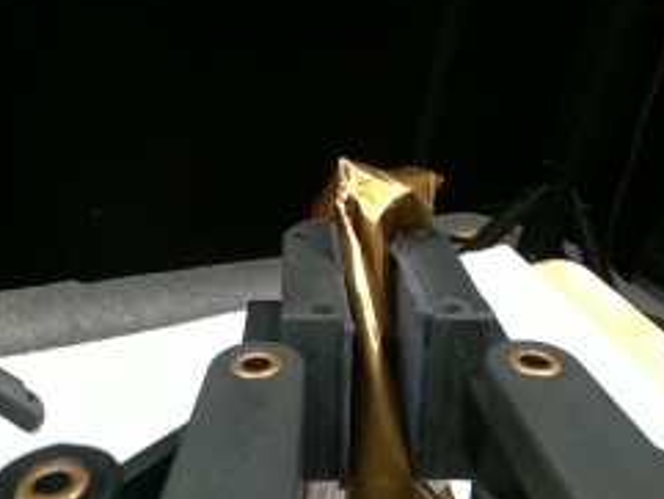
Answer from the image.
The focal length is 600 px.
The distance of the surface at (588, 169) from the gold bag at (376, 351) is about one hundred forty-one centimetres.
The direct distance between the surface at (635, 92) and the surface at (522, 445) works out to one hundred thirty-seven centimetres.
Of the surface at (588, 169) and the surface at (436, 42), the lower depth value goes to the surface at (436, 42).
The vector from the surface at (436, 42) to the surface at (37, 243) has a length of eighty-seven centimetres.
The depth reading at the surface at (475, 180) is one hundred forty-two centimetres.
